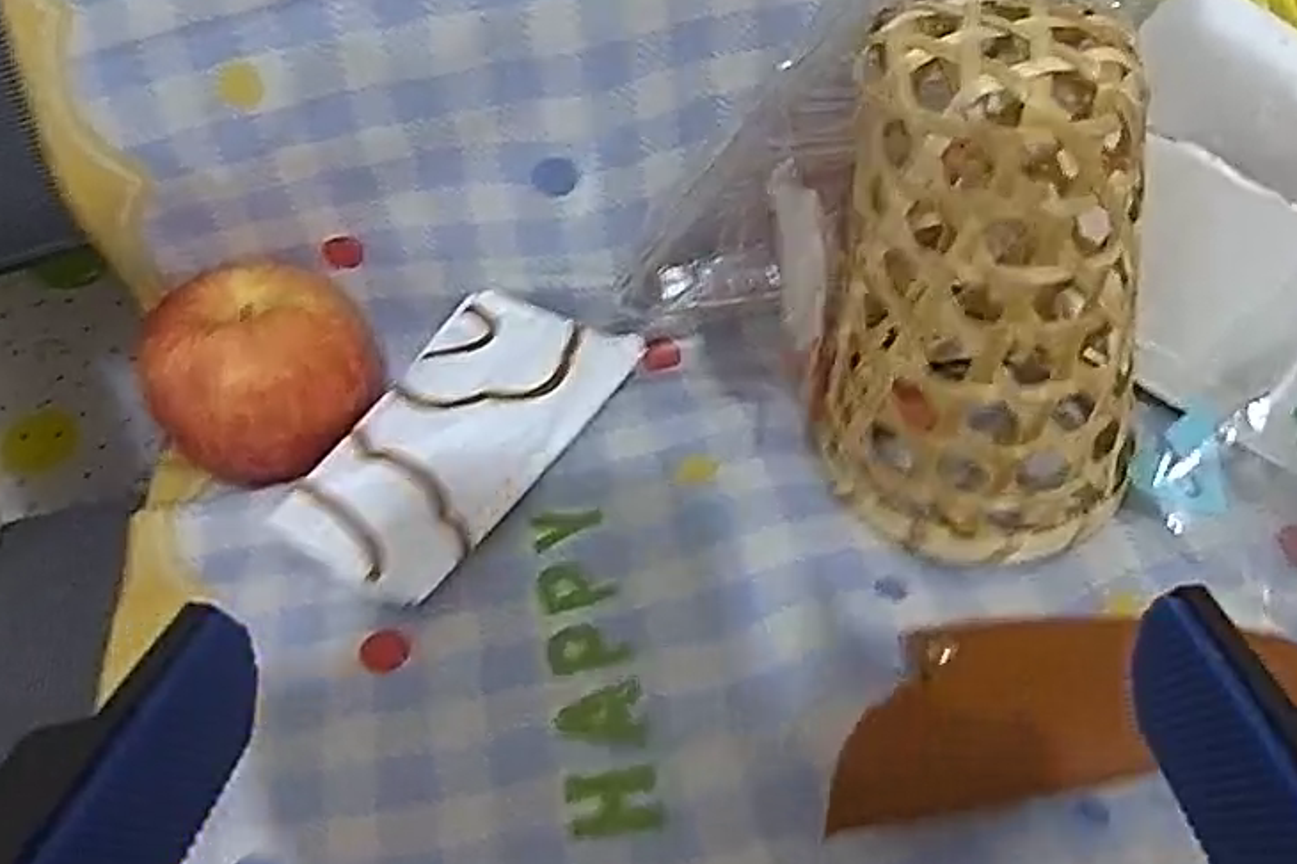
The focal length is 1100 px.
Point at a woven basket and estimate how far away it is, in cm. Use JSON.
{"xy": [985, 288], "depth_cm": 24.0}
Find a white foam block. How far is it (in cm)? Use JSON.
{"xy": [1242, 272], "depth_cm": 28.5}
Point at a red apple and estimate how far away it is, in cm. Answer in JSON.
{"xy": [254, 360], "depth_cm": 33.0}
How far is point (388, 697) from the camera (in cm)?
27.5
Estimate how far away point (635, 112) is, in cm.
35.8
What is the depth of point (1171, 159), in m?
0.284
